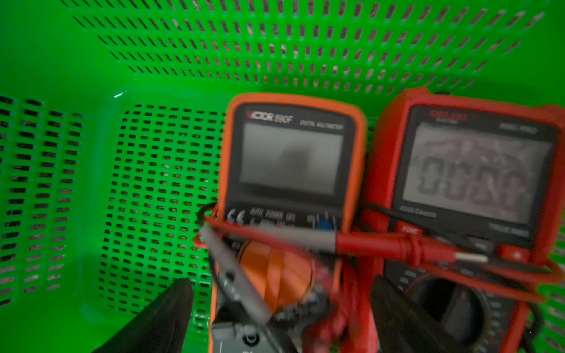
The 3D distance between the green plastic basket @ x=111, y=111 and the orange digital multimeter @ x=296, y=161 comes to 17 cm.
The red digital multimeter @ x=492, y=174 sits 9 cm from the camera.
